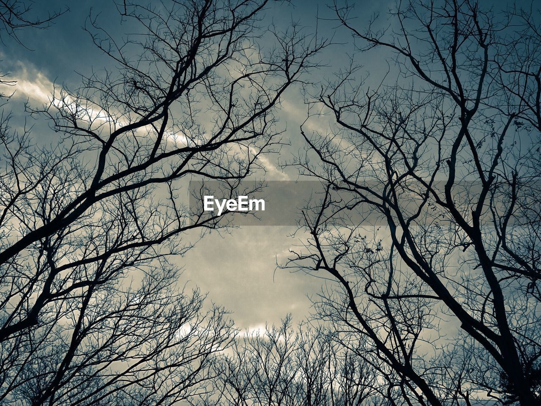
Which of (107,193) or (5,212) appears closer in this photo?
(107,193)

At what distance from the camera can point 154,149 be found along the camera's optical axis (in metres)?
5.87

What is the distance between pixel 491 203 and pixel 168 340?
27.2ft

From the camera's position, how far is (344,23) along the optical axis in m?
8.36

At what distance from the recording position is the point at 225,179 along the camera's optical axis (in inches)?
292

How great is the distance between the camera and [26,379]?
7.24 m

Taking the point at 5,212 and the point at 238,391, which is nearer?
the point at 5,212

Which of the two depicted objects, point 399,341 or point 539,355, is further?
point 399,341

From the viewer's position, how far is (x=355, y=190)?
382 inches

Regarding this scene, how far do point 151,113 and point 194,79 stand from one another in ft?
3.15

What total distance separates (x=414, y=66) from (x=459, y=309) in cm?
524

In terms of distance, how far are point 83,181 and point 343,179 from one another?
6224 mm

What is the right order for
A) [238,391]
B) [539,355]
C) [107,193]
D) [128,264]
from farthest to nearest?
[238,391] → [128,264] → [539,355] → [107,193]

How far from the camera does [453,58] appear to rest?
25.0 feet

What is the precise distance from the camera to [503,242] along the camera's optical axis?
8.49 metres

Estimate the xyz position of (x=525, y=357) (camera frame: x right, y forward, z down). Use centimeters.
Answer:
(532, 779, 321)

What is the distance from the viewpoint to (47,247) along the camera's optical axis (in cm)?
786

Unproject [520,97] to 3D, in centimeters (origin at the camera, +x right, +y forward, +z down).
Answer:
(548, 822, -232)

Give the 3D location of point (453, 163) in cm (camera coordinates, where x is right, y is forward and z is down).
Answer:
(385, 788, -83)

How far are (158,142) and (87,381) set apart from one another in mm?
5312

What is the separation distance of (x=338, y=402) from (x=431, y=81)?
7659 millimetres

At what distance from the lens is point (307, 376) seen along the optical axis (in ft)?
31.1

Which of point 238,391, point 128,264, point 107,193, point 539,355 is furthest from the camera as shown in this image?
point 238,391
